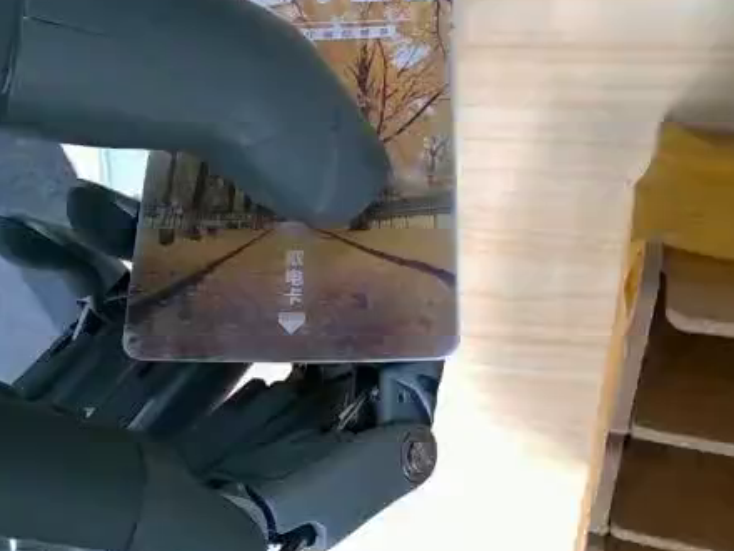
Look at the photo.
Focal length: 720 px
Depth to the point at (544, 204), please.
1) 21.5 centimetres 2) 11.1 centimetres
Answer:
1
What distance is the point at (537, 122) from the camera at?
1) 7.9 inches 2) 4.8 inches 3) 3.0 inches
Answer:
1
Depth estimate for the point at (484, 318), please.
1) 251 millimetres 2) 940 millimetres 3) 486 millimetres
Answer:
1
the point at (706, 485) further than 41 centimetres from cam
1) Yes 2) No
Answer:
2
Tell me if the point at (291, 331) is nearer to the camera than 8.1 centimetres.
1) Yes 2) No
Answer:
2
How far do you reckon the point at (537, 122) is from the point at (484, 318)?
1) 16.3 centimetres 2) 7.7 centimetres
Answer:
2
